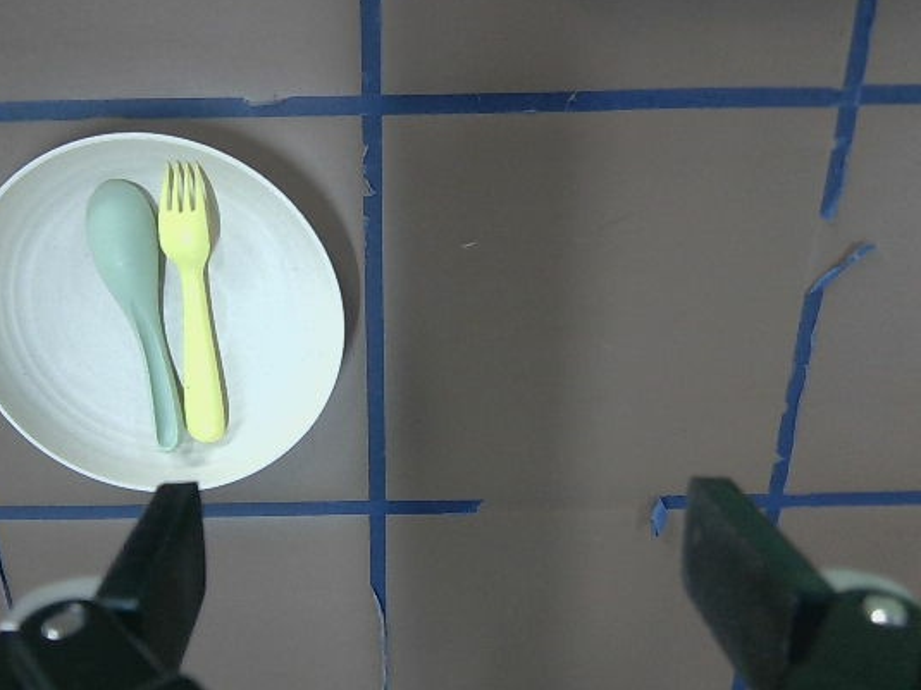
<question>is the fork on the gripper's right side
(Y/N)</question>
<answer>N</answer>
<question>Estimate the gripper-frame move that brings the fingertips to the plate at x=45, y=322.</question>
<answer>left by 20.0 cm, then down by 2.8 cm, then forward by 26.9 cm</answer>
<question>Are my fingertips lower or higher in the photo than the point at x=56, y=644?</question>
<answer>higher</answer>
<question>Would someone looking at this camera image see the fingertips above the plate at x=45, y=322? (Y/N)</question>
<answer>N</answer>
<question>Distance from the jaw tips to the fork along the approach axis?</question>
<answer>26.6 cm</answer>
